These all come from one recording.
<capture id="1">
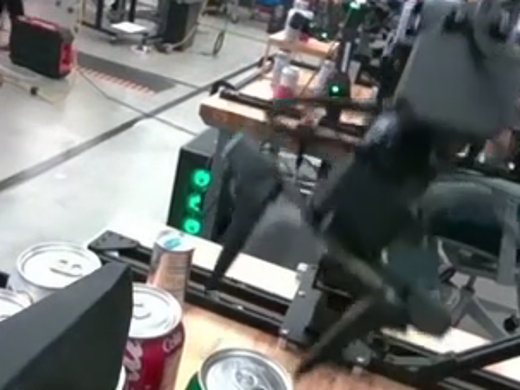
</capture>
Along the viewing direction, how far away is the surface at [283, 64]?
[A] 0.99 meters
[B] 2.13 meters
[B] 2.13 meters
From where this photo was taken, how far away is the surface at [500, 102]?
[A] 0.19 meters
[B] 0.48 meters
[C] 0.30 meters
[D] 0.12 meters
[C] 0.30 meters
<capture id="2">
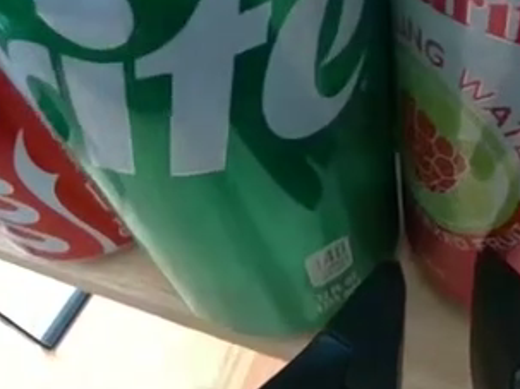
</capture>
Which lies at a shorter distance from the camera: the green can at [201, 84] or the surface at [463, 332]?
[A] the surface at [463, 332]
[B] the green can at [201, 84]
[B] the green can at [201, 84]
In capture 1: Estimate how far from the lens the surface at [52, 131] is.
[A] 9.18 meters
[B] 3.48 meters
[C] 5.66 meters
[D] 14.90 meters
[B] 3.48 meters
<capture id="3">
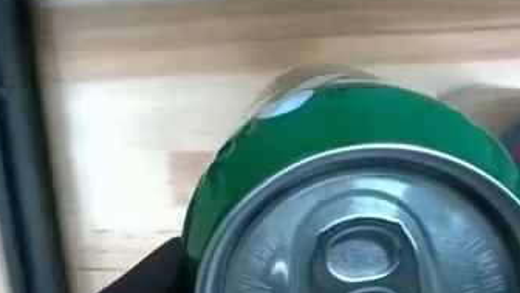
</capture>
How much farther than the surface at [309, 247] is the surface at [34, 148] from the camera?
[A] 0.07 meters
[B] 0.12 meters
[B] 0.12 meters
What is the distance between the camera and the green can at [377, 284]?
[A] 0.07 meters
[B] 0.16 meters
[A] 0.07 meters
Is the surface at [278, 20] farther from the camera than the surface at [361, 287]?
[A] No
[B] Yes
[B] Yes
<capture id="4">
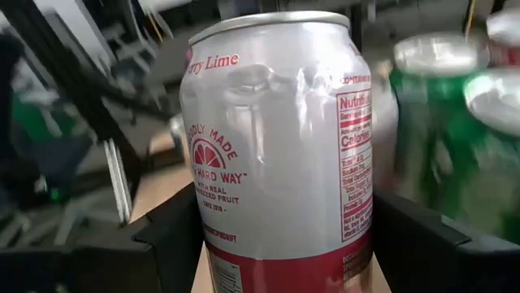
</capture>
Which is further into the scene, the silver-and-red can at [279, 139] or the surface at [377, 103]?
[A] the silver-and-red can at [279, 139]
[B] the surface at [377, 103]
[B] the surface at [377, 103]
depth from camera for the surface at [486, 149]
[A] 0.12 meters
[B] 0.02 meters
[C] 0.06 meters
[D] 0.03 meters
[A] 0.12 meters
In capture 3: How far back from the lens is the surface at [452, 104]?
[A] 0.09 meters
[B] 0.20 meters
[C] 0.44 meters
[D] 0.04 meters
[B] 0.20 meters
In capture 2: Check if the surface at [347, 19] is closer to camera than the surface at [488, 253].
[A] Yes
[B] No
[A] Yes
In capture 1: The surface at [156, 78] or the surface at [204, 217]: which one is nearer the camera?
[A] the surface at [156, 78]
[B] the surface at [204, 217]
[B] the surface at [204, 217]
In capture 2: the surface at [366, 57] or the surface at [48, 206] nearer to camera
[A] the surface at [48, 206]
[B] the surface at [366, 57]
[B] the surface at [366, 57]
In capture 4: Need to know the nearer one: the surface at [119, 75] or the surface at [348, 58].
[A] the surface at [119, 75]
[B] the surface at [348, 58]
[B] the surface at [348, 58]
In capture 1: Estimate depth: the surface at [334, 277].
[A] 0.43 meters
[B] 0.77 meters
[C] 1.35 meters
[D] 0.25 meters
[B] 0.77 meters
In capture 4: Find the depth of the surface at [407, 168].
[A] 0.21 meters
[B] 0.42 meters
[A] 0.21 meters
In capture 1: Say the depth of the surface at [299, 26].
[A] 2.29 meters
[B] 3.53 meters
[A] 2.29 meters
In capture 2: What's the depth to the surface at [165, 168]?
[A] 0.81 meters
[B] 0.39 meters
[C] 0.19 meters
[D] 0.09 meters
[D] 0.09 meters
